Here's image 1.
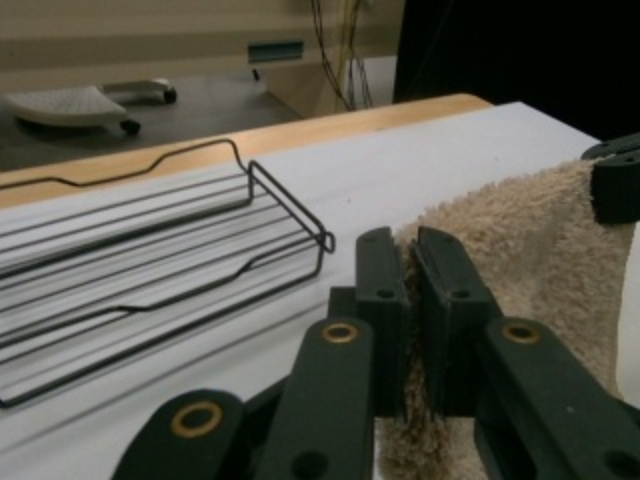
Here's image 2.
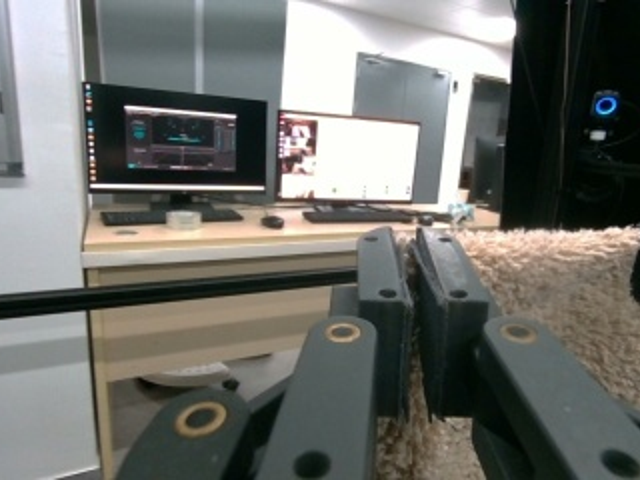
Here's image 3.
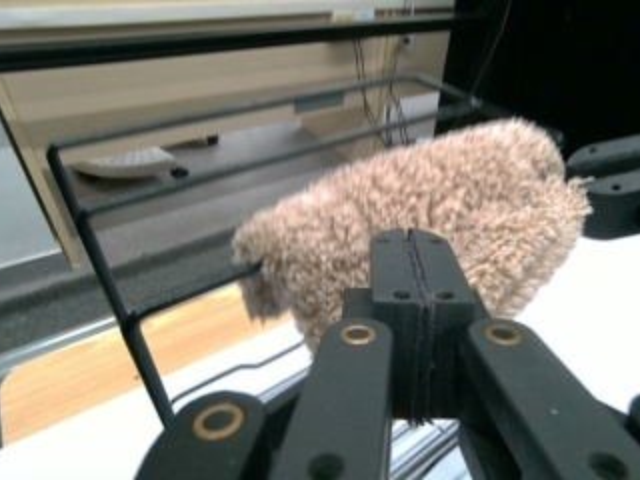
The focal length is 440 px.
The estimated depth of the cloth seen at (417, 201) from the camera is 14.5 cm.
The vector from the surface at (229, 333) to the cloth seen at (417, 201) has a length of 35.6 cm.
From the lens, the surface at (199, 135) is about 140.8 cm away.
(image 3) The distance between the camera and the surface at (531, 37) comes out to 140.3 cm.
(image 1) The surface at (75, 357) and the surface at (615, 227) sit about 28.4 cm from each other.
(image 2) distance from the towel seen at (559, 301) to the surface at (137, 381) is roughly 196.9 cm
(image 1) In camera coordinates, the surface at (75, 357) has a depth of 26.5 cm.
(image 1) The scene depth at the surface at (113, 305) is 29.7 cm.
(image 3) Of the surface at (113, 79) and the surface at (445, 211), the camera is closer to the surface at (445, 211).
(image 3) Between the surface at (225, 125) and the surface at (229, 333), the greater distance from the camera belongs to the surface at (225, 125).
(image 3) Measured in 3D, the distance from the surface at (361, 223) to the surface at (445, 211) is 2.9 cm.
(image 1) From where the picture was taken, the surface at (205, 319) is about 28.9 cm away.
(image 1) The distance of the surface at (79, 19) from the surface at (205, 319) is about 123.2 cm.
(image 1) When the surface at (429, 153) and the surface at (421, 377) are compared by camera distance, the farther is the surface at (429, 153).
